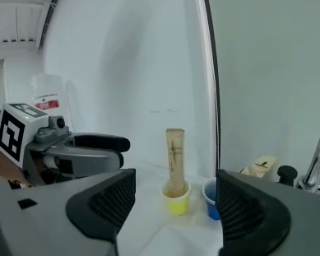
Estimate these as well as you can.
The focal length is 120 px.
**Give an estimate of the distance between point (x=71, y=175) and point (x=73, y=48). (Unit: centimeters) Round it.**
Roughly 98 centimeters

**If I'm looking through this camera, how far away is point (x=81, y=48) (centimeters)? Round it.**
Roughly 61 centimeters

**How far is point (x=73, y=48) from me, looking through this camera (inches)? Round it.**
Roughly 28 inches

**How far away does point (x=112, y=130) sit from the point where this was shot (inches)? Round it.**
Roughly 23 inches

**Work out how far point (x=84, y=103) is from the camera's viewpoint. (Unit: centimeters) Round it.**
Roughly 73 centimeters

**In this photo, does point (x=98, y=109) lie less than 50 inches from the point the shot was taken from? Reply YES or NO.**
YES

